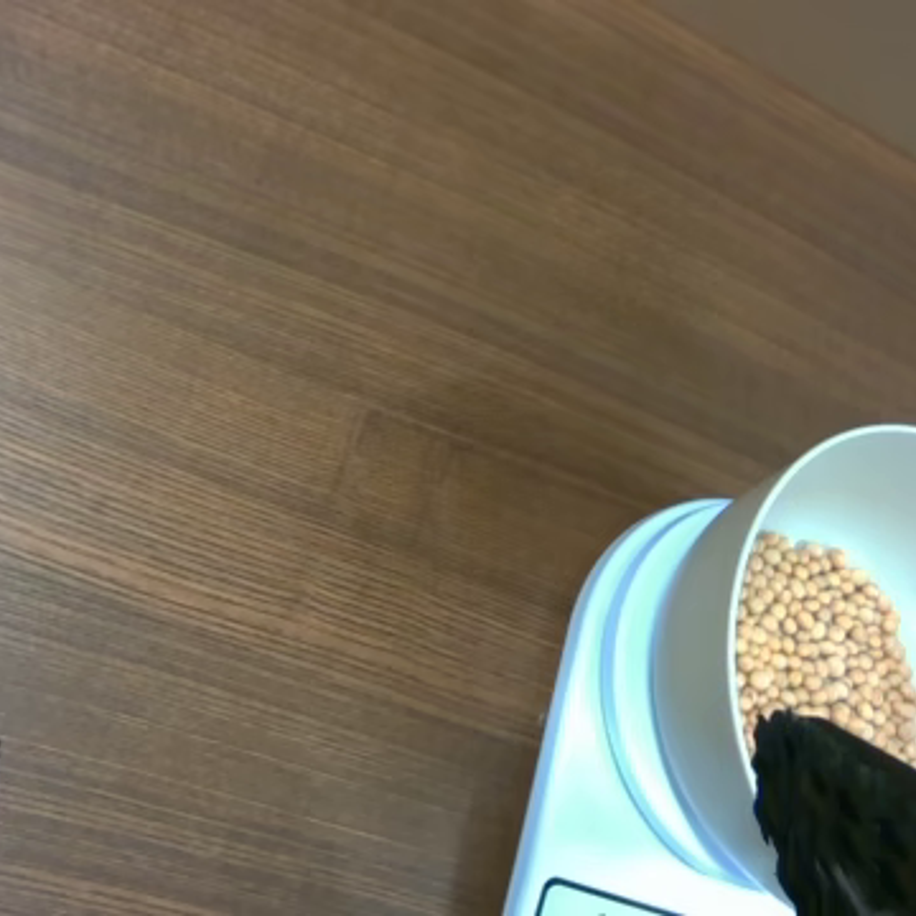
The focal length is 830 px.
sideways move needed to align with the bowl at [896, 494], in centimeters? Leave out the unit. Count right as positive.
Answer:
18.2
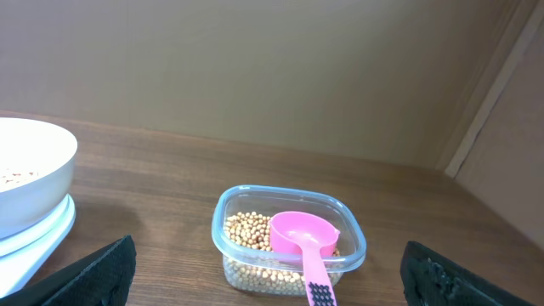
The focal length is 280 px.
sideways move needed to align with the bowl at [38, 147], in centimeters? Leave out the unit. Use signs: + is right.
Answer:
-28.1
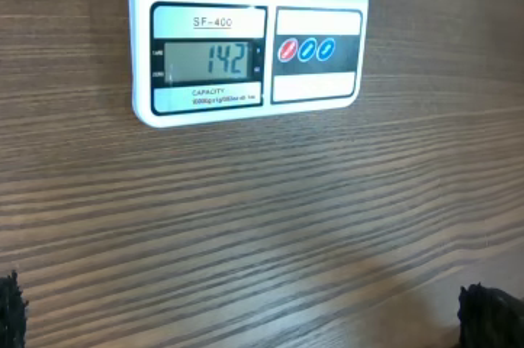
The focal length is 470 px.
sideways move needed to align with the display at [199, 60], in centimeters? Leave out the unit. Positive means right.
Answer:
-2.7
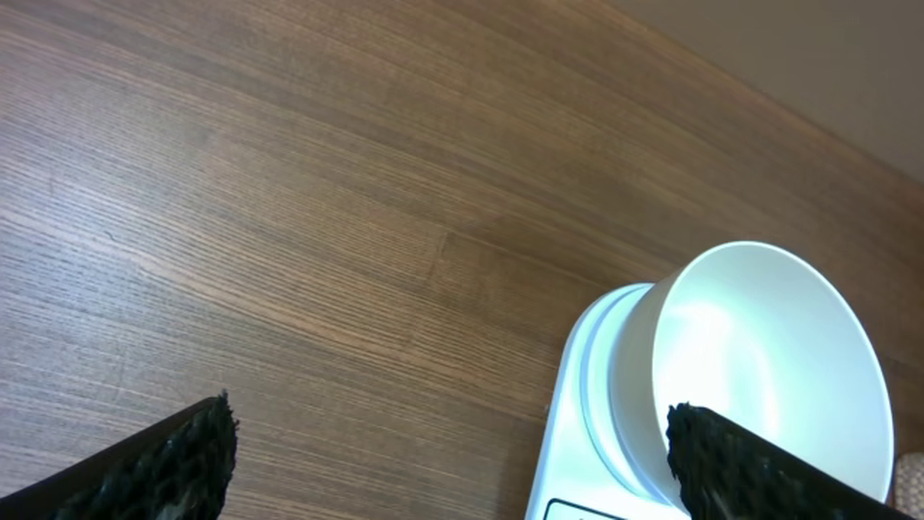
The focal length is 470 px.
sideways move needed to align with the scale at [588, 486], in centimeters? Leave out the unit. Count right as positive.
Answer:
7.7
